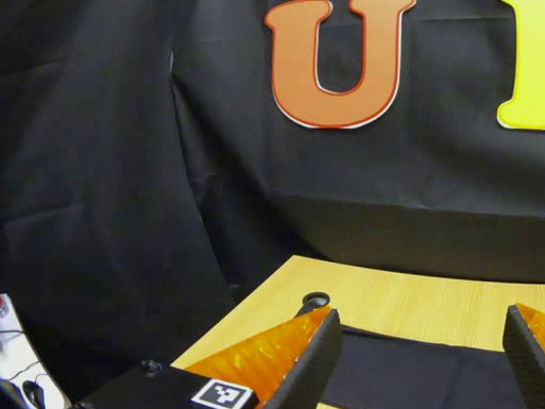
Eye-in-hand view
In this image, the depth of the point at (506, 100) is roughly 390mm.
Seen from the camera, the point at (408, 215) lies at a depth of 561mm.
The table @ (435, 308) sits 510mm from the camera.
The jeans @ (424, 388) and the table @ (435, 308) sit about 197mm from each other.
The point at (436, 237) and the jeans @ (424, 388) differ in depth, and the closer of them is the jeans @ (424, 388).
